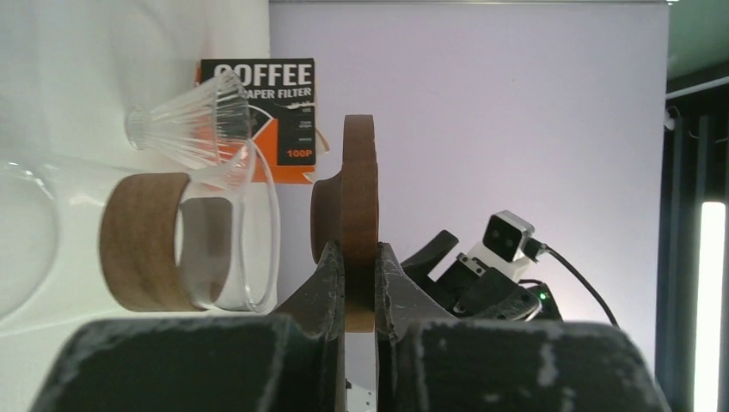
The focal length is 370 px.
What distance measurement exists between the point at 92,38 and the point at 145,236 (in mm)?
192

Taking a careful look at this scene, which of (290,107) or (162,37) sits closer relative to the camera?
(162,37)

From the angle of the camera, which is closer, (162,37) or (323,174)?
(162,37)

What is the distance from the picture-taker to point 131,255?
0.466 ft

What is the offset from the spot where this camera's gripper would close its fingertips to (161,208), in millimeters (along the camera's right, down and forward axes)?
(-80, -17, -4)

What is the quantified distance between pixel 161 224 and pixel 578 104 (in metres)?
0.975

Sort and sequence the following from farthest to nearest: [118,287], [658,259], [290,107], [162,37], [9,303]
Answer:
[658,259] > [290,107] > [162,37] > [9,303] > [118,287]

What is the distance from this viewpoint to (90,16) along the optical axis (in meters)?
0.246

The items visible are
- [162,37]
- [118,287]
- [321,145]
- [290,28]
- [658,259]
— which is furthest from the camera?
[658,259]

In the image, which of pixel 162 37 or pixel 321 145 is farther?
pixel 321 145

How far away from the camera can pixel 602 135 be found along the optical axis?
0.885 meters

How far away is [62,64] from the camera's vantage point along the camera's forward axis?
0.221 meters

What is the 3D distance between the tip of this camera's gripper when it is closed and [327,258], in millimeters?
30

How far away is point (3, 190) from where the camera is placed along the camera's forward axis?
0.603 ft

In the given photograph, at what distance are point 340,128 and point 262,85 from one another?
45.0 centimetres

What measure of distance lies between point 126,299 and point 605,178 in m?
1.015

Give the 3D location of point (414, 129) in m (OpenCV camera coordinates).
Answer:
(0.113, -0.183, 0.866)

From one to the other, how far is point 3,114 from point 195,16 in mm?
284

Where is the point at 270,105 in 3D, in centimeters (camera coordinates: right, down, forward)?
(-10.6, -11.3, 40.9)

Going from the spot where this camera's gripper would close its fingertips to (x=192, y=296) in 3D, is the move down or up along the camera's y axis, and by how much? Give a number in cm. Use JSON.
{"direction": "down", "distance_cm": 1.9}

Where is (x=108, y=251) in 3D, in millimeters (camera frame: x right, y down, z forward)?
(-100, 17, 142)

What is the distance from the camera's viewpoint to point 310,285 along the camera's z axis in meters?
0.098

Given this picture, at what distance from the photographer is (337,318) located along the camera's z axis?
7.5 centimetres

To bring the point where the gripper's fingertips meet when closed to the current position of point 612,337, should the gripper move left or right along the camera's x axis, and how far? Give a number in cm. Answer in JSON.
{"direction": "right", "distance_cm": 2.4}

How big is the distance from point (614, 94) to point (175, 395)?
1085 millimetres

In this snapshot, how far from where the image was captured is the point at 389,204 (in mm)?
876

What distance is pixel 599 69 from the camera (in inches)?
34.38
